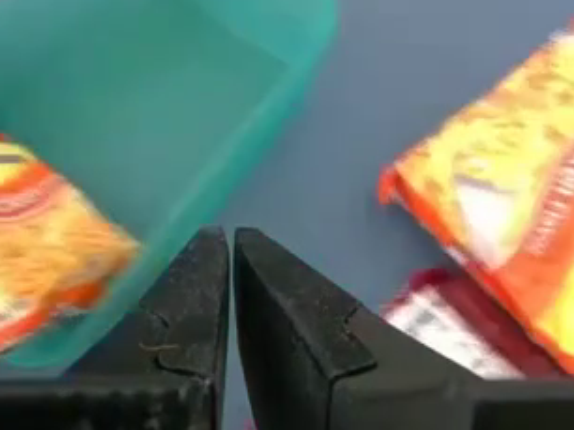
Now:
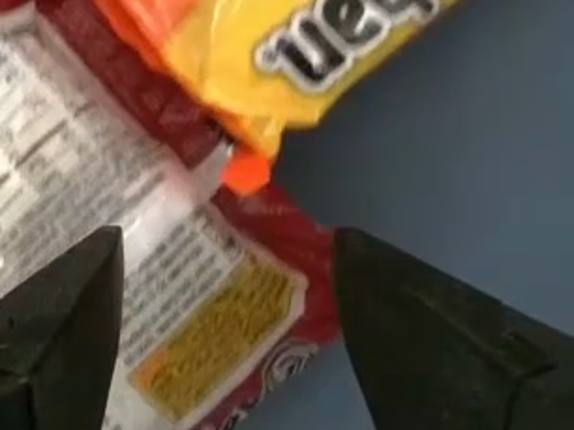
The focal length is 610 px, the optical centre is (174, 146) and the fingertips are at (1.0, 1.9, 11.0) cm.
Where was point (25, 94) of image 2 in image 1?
[454, 340]
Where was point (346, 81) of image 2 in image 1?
out of view
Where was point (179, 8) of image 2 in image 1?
[544, 299]
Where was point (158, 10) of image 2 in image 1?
[532, 299]
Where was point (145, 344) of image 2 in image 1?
out of view
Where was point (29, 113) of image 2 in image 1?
[460, 351]
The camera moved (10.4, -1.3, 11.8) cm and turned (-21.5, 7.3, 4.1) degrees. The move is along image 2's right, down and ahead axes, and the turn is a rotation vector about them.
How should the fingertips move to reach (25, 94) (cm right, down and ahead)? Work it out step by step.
Same point in image 1: (454, 340)
Lens distortion: small
Corrected for the turn = (454, 340) rotated by (21.5, -7.3, -4.1) degrees = (359, 85)
Disparity in x = 359 − 25 = 334 px
Pixels from centre = 359 − 174 = 185 px
Depth = (focal length × move right − pixels from centre × move ahead) ÷ disparity = (610 × 10.4 − 185 × 11.8) ÷ 334 = (6344 − 2183) ÷ 334 = 4161 ÷ 334 = 12.5 cm
Right of the camera = (x − centre x) × depth ÷ focal length = (25 − 174) × 12.5 ÷ 610 = -3.1 cm
Down from the camera = (y − centre y) × depth ÷ focal length = (94 − 146) × 12.5 ÷ 610 = -1.1 cm
From the fingertips = (right, down, depth) − fingertips = (-3.1, -1.1, 12.5) − (1.0, 1.9, 11.0) = (-4.1, -3.0, 1.5) cm
Between the fingers? no
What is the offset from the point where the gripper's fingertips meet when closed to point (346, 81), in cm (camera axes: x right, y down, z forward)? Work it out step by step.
Same point in image 1: out of view, so can't triangulate
Depth by eye ≈ 11.5 cm
Right of the camera = (x − centre x) × depth ÷ focal length = (346 − 174) × 11.5 ÷ 610 = 3.2 cm
Down from the camera = (y − centre y) × depth ÷ focal length = (81 − 146) × 11.5 ÷ 610 = -1.2 cm
From the fingertips = (right, down, depth) − fingertips = (3.2, -1.2, 11.5) − (1.0, 1.9, 11.0) = (2.2, -3.1, 0.5) cm
Between the fingers? no
